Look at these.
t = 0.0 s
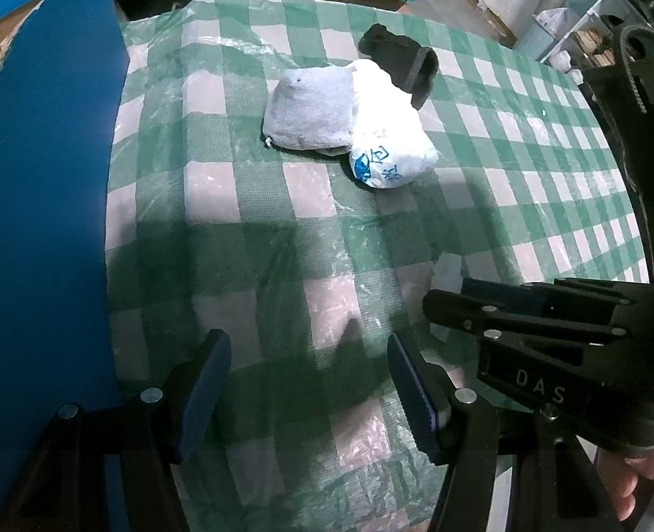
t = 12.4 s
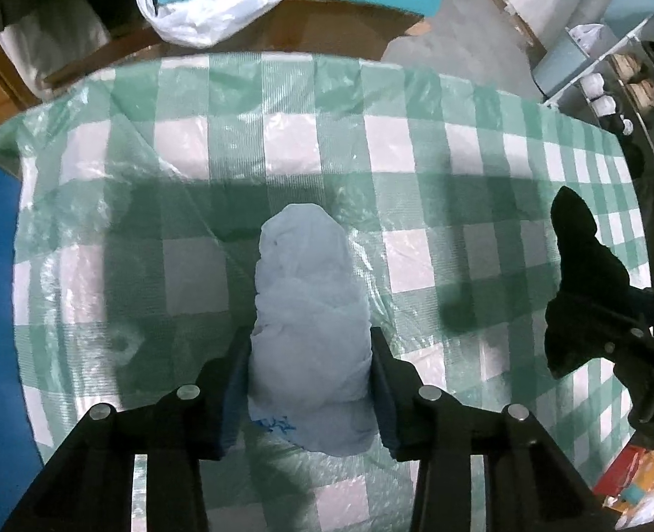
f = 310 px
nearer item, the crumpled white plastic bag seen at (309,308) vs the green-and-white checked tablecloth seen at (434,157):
The crumpled white plastic bag.
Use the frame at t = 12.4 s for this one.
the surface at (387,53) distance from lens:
0.660 m.
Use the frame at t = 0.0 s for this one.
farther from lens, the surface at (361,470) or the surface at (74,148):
The surface at (361,470).
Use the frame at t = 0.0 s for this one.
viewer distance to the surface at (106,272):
0.128 m.
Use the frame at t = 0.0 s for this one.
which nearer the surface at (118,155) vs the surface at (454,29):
The surface at (118,155).
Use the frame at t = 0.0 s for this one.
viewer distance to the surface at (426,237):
0.191 m.
